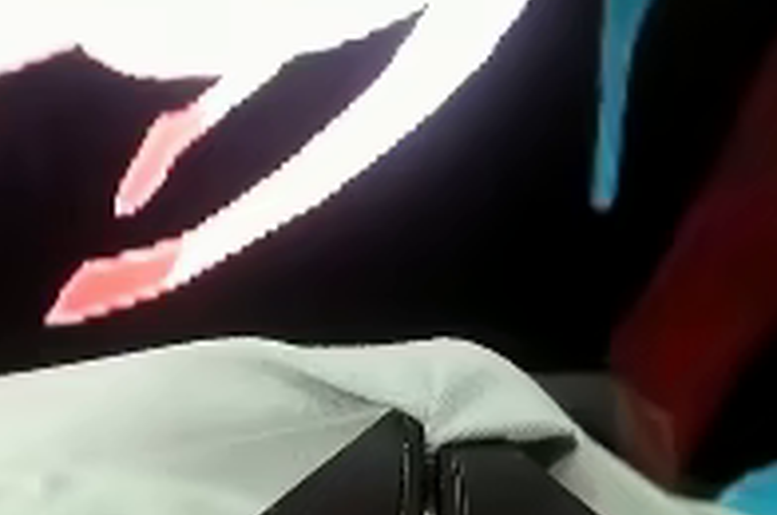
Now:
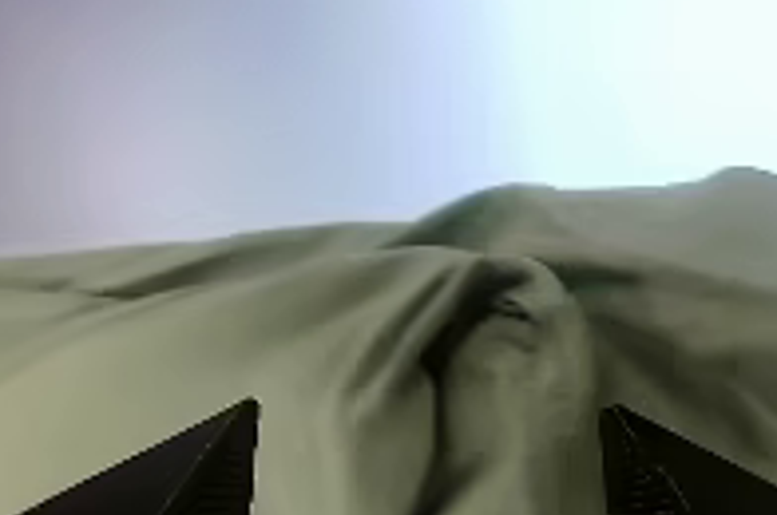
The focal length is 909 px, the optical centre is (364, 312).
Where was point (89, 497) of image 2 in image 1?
on the gripper
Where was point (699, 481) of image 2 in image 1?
on the gripper
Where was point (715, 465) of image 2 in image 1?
on the gripper
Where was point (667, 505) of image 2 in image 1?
on the gripper
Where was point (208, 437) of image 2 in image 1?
on the gripper
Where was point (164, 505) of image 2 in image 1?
on the gripper
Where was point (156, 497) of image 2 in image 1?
on the gripper
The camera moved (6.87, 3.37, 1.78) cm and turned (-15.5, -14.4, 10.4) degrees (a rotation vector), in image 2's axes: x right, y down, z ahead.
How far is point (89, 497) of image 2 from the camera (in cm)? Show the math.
Same point in image 1: it moves with the camera, so can't triangulate
Estimated depth ≈ 12.9 cm
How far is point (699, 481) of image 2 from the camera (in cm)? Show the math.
Same point in image 1: it moves with the camera, so can't triangulate
Estimated depth ≈ 14.0 cm
